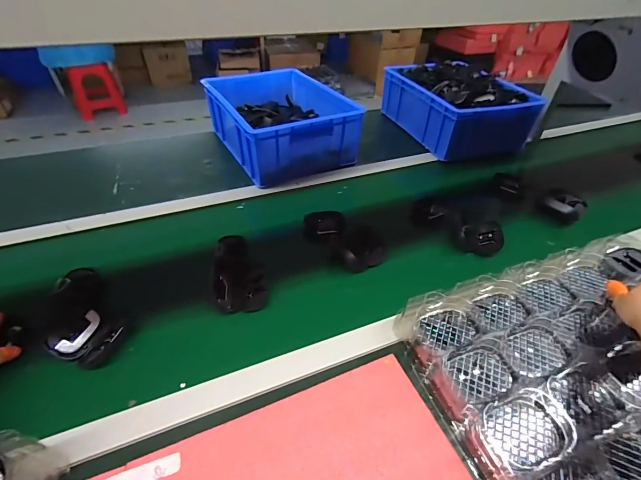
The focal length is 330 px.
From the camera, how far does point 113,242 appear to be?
68.8cm

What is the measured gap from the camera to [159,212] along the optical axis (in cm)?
73.9

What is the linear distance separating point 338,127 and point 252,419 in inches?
24.78

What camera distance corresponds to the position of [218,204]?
2.534ft

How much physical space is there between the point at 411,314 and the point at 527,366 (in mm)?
163

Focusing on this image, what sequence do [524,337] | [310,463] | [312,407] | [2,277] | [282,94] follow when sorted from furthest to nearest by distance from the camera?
[282,94] → [2,277] → [524,337] → [312,407] → [310,463]

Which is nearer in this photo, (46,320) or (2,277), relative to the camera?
(46,320)

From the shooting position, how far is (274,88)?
102.2cm

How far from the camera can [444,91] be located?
2.968 feet

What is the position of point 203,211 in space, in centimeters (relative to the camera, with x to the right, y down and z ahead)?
(-26.7, -6.6, 76.0)

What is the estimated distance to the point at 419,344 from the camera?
468mm

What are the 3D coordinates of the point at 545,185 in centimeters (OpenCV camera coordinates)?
(73.8, -18.0, 108.8)

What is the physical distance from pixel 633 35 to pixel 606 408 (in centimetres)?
70.9

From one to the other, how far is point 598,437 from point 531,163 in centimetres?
89.9

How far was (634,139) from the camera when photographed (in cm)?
97.6

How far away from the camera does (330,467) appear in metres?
0.381

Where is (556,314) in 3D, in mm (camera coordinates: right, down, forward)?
(359, 114, 507)

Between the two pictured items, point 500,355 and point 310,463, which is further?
point 500,355

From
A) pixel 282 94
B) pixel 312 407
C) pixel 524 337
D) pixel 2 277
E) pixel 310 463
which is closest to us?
pixel 310 463

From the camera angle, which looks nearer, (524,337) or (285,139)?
(524,337)

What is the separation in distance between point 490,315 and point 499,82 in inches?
31.69

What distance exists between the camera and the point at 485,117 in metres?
0.849

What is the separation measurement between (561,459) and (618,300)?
23.8 centimetres
